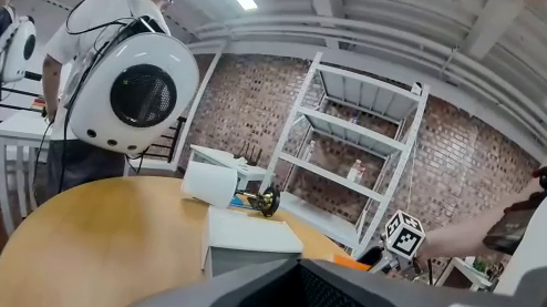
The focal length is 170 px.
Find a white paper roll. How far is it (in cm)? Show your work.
Position in the image: (210, 183)
Endpoints: (184, 175), (234, 191)
Size in the image = sqrt((234 - 184)**2 + (191 - 175)**2) = 52 px
Actual size ~ 17.8 cm
Depth = focal length * actual size / size in the image = 170 * 17.8 / 52 = 58.2 cm
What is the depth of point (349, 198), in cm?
202.9
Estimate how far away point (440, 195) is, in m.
1.661
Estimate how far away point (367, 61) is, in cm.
214.2
